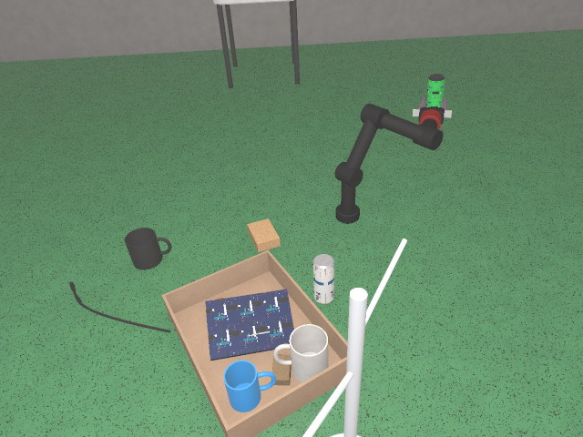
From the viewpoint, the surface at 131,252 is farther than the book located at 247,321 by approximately 0.22 meters.
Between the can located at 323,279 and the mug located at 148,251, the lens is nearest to the can.
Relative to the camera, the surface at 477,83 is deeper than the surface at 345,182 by 1.01 meters.
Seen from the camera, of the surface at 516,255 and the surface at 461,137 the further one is the surface at 461,137.
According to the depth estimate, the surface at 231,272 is 1.14 meters from the camera.
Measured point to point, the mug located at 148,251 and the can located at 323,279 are 0.52 meters apart.
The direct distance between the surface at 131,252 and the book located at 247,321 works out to 0.44 meters.
